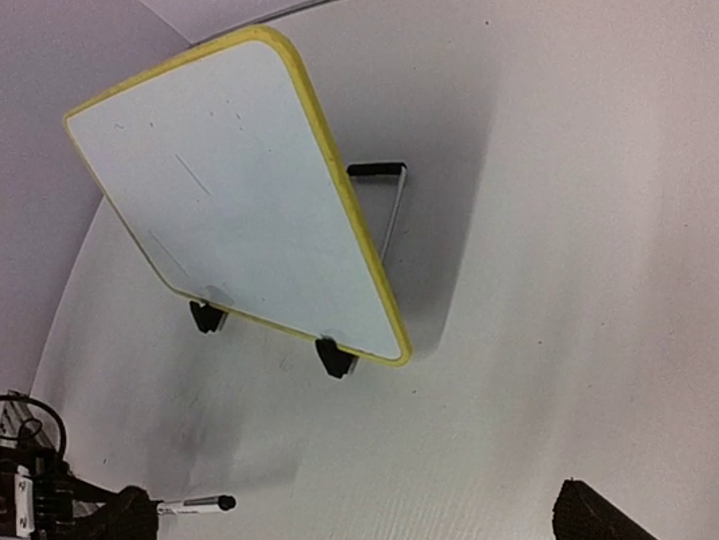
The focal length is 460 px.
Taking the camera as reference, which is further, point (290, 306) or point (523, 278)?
point (290, 306)

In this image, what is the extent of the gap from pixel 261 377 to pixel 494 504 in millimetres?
215

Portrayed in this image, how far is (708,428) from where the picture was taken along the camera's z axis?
195 millimetres

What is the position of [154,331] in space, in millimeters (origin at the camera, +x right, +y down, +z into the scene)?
(-231, 69, 485)

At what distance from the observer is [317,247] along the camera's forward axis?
0.248m

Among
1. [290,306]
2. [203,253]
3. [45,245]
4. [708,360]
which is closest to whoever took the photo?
[708,360]

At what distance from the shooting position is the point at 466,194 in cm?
33.6

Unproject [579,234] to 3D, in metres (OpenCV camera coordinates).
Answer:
(0.143, -0.023, 0.279)

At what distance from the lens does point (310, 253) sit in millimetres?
256

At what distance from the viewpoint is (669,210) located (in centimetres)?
25.0

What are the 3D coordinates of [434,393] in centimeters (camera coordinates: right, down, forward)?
(4.9, 8.1, 29.3)

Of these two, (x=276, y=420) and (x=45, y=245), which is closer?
(x=276, y=420)

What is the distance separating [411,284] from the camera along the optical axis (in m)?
0.334

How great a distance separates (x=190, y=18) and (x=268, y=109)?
0.732m

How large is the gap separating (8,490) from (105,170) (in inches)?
10.85

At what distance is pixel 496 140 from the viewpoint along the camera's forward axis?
33.9cm

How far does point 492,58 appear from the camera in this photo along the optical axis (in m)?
0.373

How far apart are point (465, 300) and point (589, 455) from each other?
5.12 inches

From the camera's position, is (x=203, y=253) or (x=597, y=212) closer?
(x=597, y=212)

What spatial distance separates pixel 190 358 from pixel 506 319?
0.306 meters

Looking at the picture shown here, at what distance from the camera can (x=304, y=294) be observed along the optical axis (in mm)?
293

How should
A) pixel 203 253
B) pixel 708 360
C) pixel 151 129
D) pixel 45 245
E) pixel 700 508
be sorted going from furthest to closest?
1. pixel 45 245
2. pixel 203 253
3. pixel 151 129
4. pixel 708 360
5. pixel 700 508

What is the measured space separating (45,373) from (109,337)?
0.229 meters
